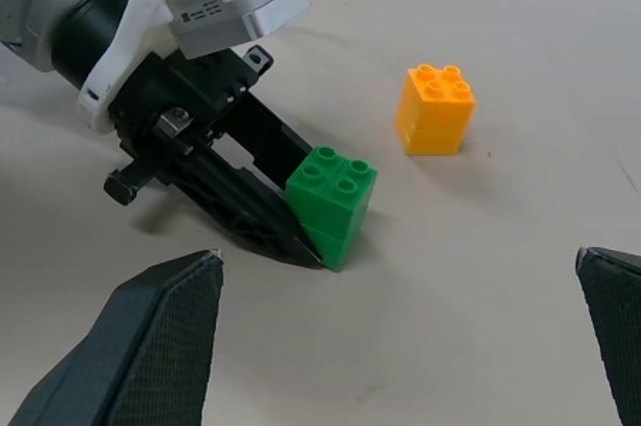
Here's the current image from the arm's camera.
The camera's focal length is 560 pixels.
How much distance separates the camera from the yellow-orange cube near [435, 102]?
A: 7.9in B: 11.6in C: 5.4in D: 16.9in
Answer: B
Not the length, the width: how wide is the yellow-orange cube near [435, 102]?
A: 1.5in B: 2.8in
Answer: A
